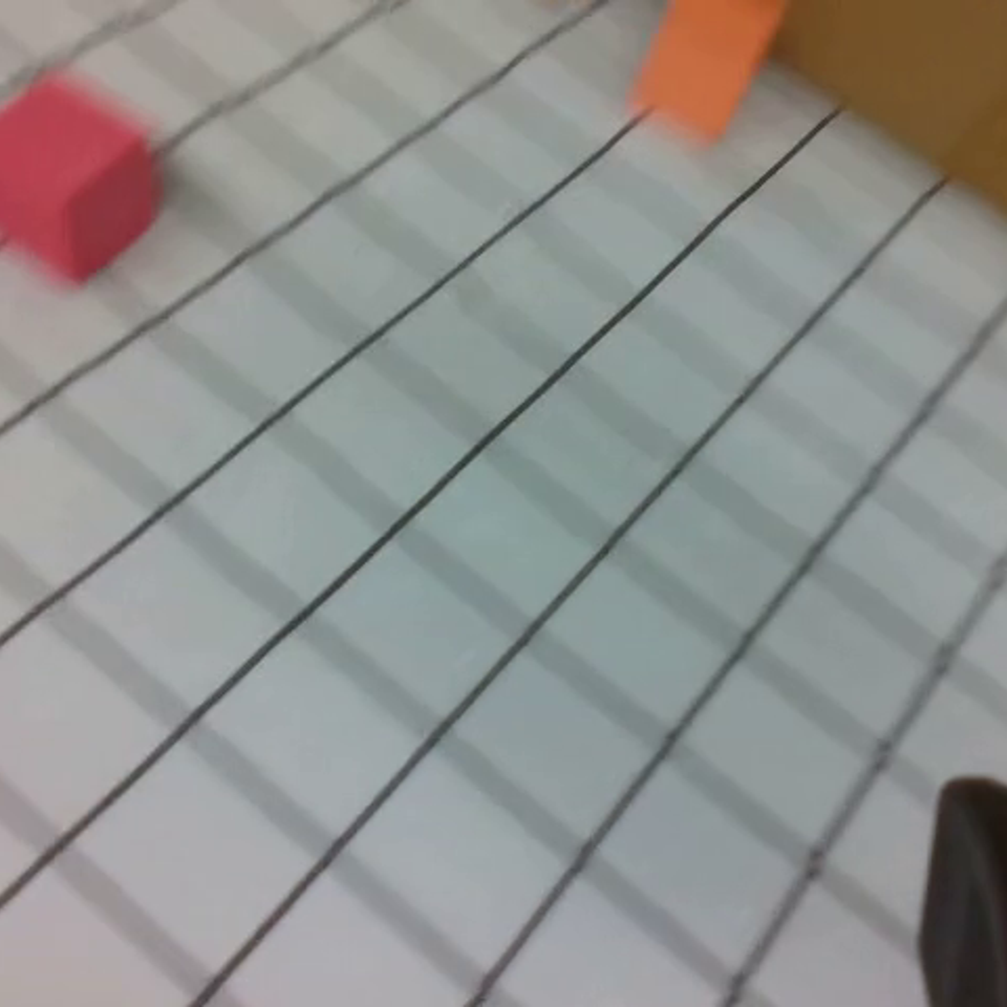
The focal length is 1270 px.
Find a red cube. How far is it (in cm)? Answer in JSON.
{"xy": [66, 173], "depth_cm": 34.7}
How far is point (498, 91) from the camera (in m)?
0.448
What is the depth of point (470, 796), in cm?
32.4
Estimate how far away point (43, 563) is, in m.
0.329
